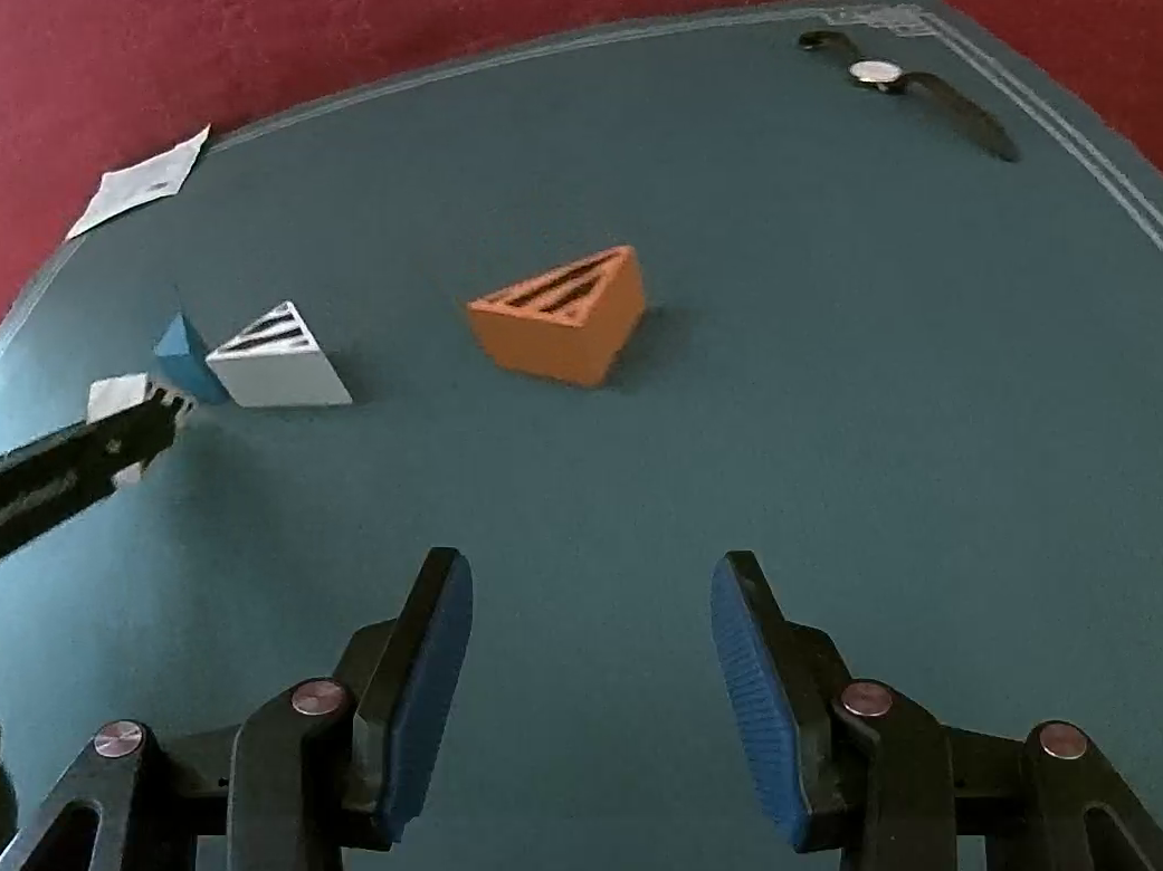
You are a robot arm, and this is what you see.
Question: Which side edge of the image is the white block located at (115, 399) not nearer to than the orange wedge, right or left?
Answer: Right.

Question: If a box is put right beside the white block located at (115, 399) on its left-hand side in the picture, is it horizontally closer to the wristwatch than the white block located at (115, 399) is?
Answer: No.

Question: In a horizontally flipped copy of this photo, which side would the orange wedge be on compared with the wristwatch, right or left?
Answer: Right.

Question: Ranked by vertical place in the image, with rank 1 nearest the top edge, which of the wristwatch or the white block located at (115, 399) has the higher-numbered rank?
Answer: The white block.

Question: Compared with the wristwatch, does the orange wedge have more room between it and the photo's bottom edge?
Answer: No.

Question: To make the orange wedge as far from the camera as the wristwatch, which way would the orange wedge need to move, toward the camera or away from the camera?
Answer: Away from the camera.

